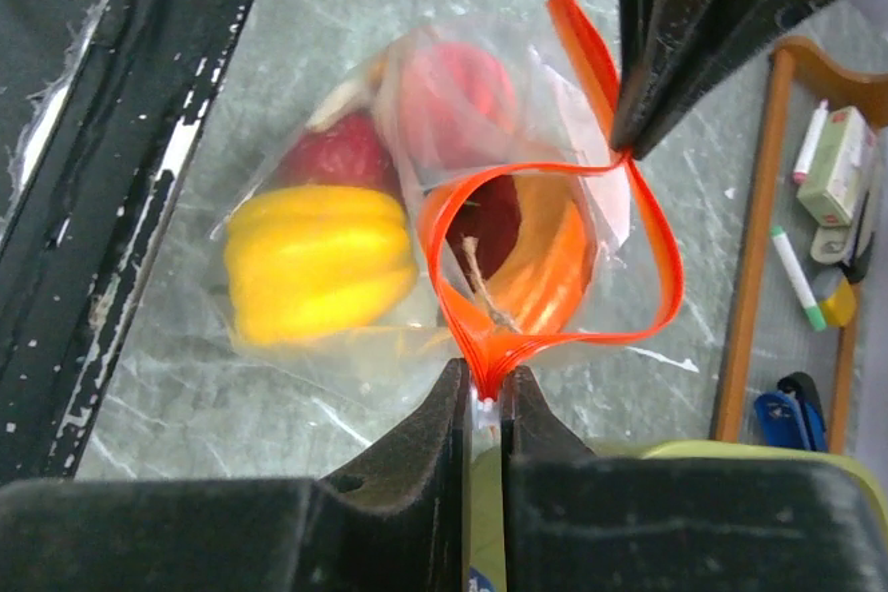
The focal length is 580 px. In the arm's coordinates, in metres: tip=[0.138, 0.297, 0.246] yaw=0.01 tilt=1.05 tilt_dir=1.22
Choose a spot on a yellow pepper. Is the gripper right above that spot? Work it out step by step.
Yellow pepper: at (320, 265)
Going straight down, the gripper lands at: (305, 359)
Error right in the image ≈ -0.013 m (as if seen from straight overhead; perspective puts the point's pixel right of the landing spot)
Error up in the image ≈ 0.045 m
Image right, in the arm's axes = (cos(yaw), sin(yaw)) = (cos(0.01), sin(0.01)) = (1.000, 0.010)
Image up, in the arm's axes = (-sin(yaw), cos(yaw)) = (-0.010, 1.000)
Move = error right × image right + error up × image up = -0.013 × (1.000, 0.010) + 0.045 × (-0.010, 1.000) = (-0.013, 0.045) m
New position = tip + move = (0.138, 0.297) + (-0.013, 0.045) = (0.125, 0.342) m
Distance to move = √((-0.013)² + 0.045²) = 0.047 m
Lined up (within 0.02 m)? 0.047 ≥ 0.02, so no
